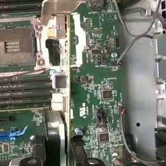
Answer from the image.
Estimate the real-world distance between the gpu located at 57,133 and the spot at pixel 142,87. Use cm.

23.9 centimeters.

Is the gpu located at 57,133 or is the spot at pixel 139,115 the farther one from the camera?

The spot at pixel 139,115.

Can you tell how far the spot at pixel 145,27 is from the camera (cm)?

35.3 centimeters.

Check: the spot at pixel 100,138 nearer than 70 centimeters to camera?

Yes.

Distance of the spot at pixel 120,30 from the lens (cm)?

33.6 centimeters.

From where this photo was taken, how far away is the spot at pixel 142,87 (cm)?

36.0 centimeters.

